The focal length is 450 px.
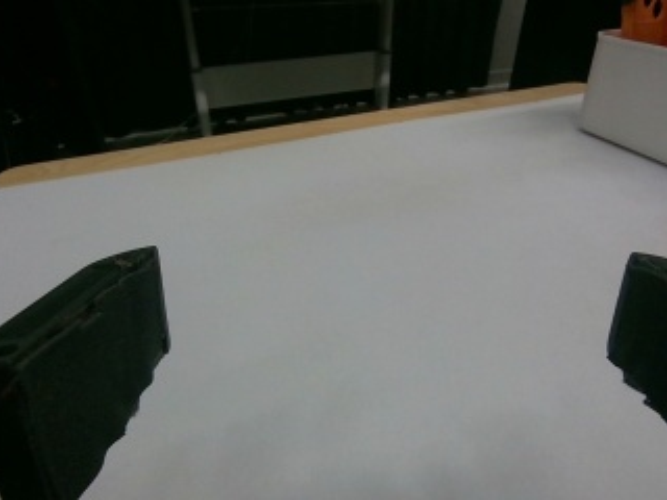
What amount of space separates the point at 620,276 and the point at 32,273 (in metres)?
0.360

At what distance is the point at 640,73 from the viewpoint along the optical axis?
39.7cm

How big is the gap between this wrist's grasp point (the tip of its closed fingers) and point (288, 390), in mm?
115

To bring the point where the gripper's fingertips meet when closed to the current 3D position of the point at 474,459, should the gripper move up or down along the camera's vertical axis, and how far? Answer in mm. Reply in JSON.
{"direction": "down", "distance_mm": 77}

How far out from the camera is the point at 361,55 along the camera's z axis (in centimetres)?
187.5

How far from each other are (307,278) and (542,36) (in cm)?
151.6

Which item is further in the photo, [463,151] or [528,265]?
[463,151]

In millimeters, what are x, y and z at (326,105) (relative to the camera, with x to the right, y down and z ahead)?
(-36, -741, 2320)

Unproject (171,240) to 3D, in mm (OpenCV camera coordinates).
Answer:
(-108, -6, 307)

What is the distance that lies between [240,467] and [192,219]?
196 mm

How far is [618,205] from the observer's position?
34.5 cm

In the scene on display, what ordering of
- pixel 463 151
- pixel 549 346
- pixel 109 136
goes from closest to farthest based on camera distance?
pixel 549 346 → pixel 463 151 → pixel 109 136

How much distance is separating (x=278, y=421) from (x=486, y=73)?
2.937 metres

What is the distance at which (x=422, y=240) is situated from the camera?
307 millimetres

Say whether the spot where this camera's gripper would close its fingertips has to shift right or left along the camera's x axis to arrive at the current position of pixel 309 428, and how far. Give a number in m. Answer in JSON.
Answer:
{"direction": "left", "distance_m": 0.023}

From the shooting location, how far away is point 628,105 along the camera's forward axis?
1.362 ft

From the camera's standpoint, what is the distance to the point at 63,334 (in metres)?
0.063

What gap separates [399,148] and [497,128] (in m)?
0.126

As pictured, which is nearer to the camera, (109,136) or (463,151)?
(463,151)

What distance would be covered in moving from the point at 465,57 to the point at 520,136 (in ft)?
7.951

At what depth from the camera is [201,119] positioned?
1.704 meters

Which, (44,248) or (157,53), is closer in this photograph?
(44,248)

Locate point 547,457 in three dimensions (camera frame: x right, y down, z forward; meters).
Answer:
(0.087, 0.084, 0.180)

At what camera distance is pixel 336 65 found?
1860 mm

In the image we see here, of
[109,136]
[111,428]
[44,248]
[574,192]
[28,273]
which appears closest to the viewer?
[111,428]

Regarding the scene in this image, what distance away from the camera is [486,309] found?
251 mm

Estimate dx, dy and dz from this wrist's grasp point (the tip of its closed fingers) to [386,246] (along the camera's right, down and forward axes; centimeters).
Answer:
(2.3, -1.0, 18.8)
